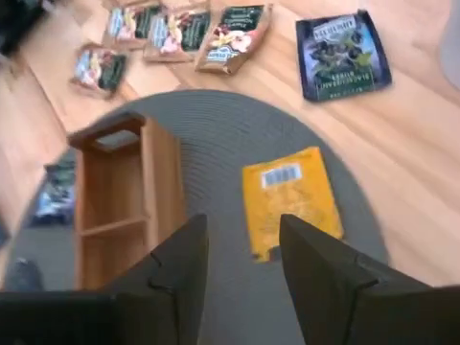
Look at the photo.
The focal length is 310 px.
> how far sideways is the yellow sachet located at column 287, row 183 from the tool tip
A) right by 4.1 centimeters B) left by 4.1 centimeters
A
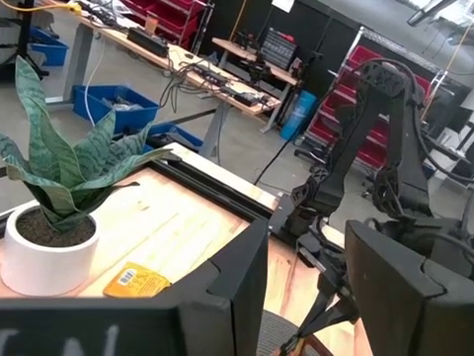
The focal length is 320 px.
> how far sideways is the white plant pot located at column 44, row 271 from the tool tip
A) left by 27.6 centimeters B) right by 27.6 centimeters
A
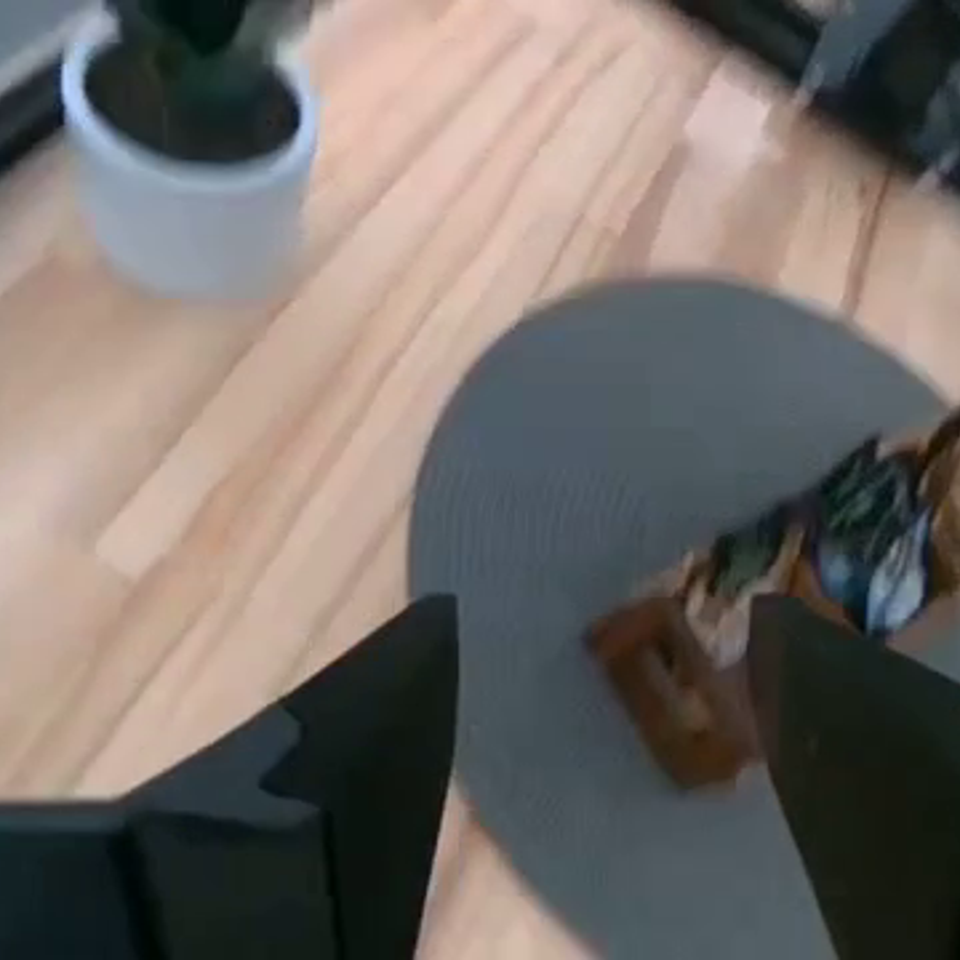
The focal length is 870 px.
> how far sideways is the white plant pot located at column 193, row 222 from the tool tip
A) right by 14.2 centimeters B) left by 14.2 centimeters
B
